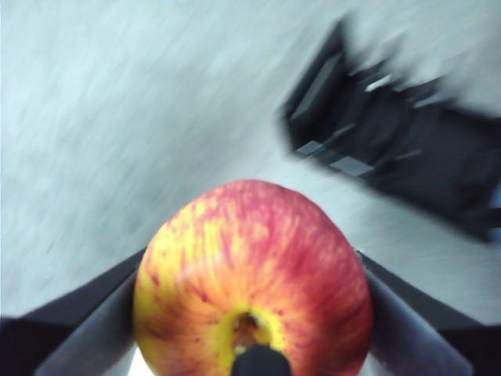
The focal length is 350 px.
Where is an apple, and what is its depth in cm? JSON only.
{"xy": [251, 266], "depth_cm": 8.2}
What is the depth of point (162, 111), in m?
0.405
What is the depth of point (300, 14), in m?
0.422
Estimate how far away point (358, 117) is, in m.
0.346
